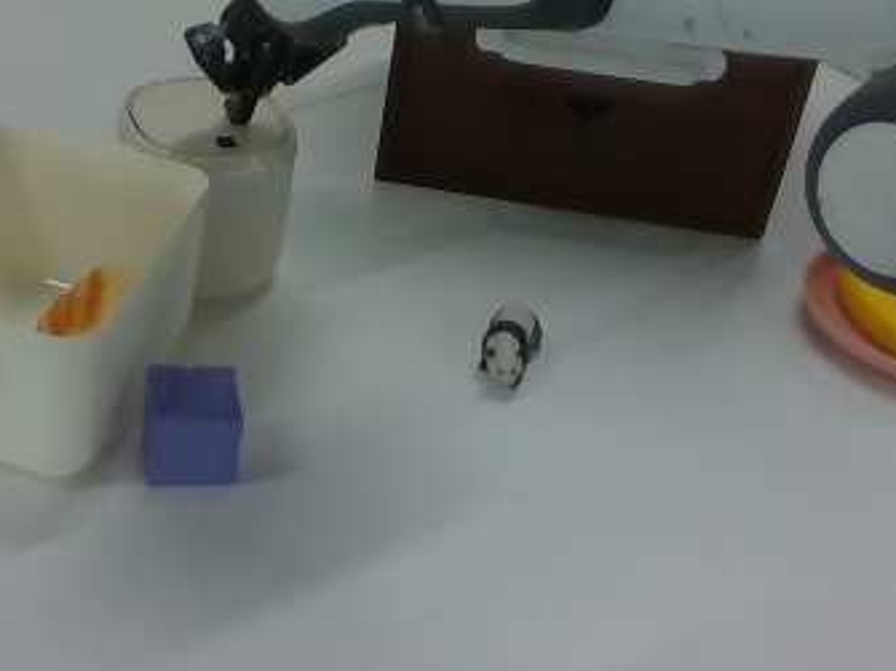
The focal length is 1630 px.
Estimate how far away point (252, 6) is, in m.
1.124
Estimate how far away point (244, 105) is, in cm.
122.7
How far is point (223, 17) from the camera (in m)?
1.155
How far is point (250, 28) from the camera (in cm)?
114.9
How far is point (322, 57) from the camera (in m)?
1.209
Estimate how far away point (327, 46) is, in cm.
120.2
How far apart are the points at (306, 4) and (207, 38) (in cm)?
23.9
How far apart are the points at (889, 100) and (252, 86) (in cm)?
60.7
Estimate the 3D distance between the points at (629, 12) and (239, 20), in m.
0.392
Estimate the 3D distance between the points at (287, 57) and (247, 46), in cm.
3.5
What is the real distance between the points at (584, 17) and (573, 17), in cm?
0.5
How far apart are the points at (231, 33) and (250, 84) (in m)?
0.065
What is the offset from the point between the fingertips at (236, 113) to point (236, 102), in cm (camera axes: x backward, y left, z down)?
2.3, -0.1, -0.6
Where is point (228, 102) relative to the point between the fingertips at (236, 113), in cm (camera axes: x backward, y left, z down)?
2.3, 0.6, -0.6
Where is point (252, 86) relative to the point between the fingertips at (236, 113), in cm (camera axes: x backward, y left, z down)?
4.3, -1.3, -1.6
